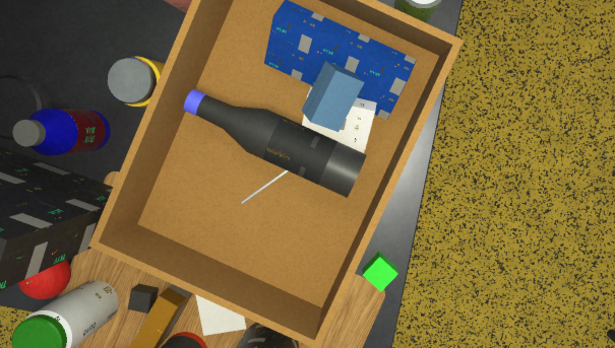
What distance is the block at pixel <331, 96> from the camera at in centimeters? ~66.6 centimeters
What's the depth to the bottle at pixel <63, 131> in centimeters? ~69.7 centimeters
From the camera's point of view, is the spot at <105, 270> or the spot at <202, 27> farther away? The spot at <105, 270>
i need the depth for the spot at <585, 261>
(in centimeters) ~161.5 centimeters
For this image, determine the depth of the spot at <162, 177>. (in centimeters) ~80.5 centimeters
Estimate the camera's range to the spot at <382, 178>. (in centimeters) ~77.3 centimeters
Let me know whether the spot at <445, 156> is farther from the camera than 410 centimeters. Nope
